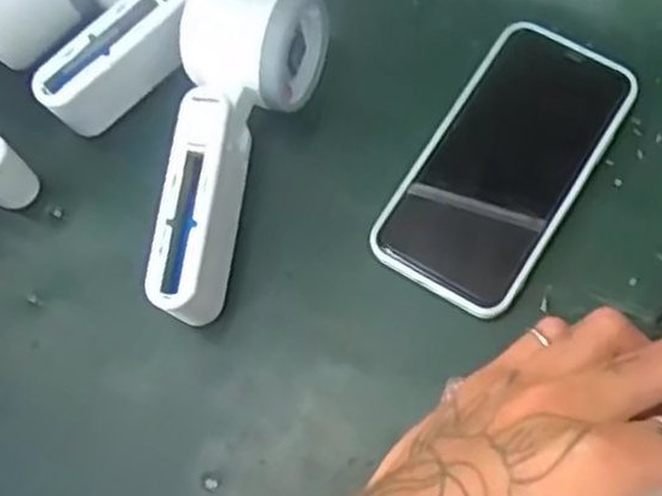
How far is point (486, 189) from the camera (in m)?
0.385
